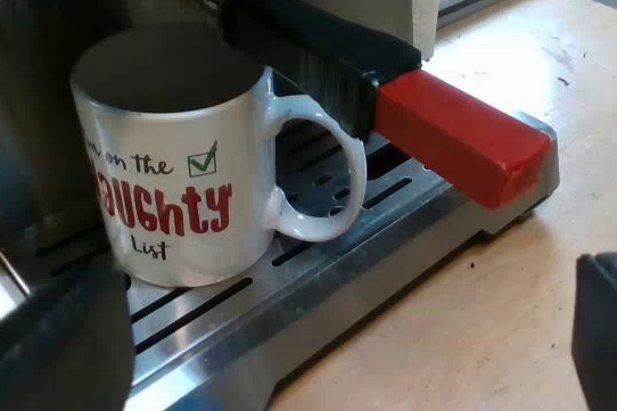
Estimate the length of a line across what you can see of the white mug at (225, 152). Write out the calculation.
True span ≈ 11.5 cm
Edges: (193, 23), (253, 262)
Span in the image = √((253 - 193)² + (262 - 23)²) = 246 px
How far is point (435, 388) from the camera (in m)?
0.340
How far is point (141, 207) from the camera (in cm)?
28.6
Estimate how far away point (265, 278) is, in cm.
32.0
